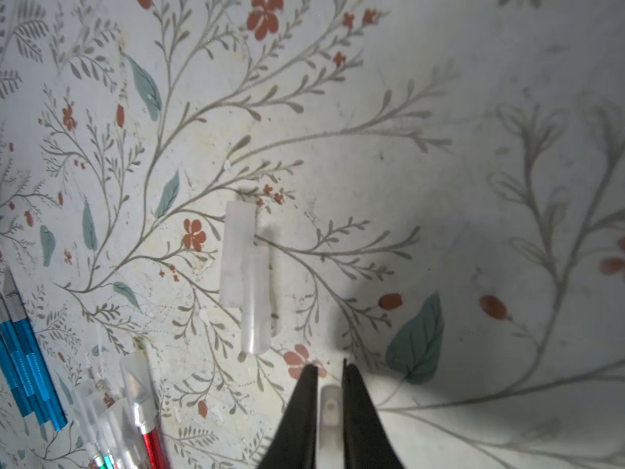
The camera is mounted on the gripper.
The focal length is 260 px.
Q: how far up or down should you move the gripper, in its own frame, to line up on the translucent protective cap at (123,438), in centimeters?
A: 10.5 down
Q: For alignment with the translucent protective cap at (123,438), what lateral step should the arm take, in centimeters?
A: 13.8 left
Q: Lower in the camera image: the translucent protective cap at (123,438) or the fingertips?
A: the translucent protective cap at (123,438)
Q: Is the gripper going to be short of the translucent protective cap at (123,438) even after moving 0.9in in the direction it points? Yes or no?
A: yes
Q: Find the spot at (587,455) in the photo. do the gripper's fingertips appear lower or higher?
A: higher
